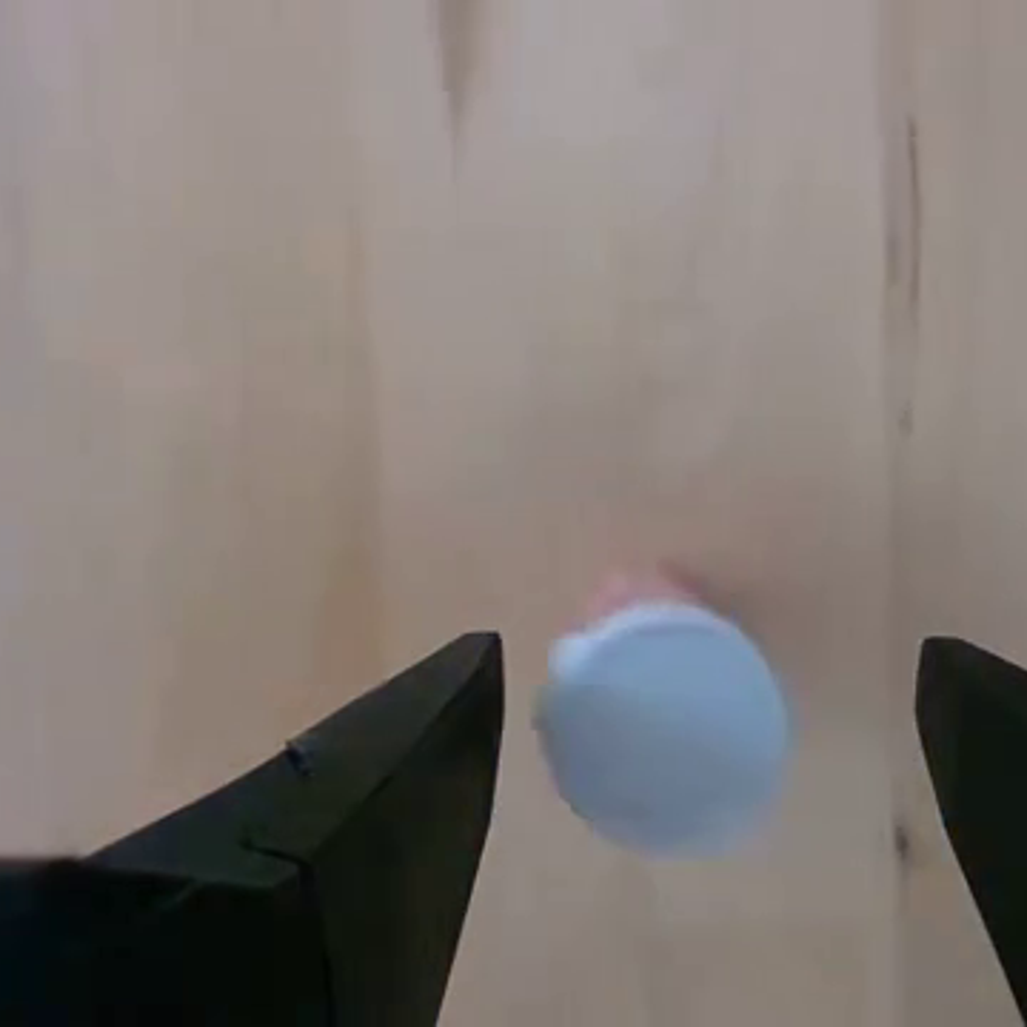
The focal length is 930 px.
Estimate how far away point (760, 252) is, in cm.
15.8
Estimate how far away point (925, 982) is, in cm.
17.1
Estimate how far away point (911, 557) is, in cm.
16.5
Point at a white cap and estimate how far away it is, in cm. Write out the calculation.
Position in the image: (663, 731)
Endpoints: (567, 634), (763, 818)
Apparent size = sqrt((763 - 567)**2 + (818 - 634)**2) = 269 px
True size ~ 2.9 cm
Depth = focal length * true size / apparent size = 930 * 2.9 / 269 = 10.0 cm
